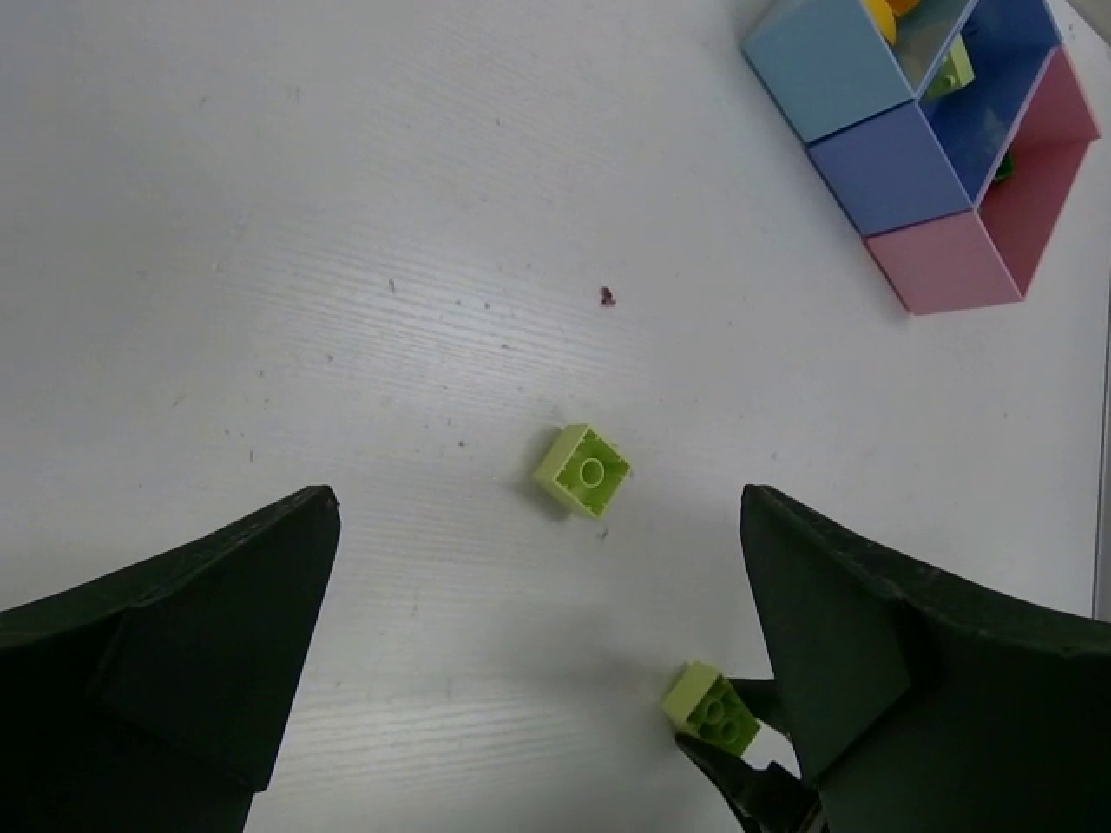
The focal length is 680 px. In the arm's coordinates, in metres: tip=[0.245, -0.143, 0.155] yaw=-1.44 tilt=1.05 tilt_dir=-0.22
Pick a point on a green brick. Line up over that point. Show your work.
Green brick: pixel (703, 707)
Spot straight below the gripper: (357, 487)
Gap right in the picture ≈ 0.169 m
Gap up in the picture ≈ -0.113 m
Picture right, in the arm's axes = (cos(yaw), sin(yaw)) = (cos(-1.44), sin(-1.44)) = (0.130, -0.991)
Picture up, in the arm's axes = (-sin(yaw), cos(yaw)) = (0.991, 0.130)
Move = gap right * picture right + gap up * picture up = 0.169 * (0.130, -0.991) + (-0.113) * (0.991, 0.130) = (-0.090, -0.182) m
New position = tip + move = (0.245, -0.143) + (-0.090, -0.182) = (0.155, -0.325) m
Distance to move = sqrt((-0.090)^2 + (-0.182)^2) = 0.203 m
Already lined up (within 0.02 m)? 0.203 >= 0.02, so no
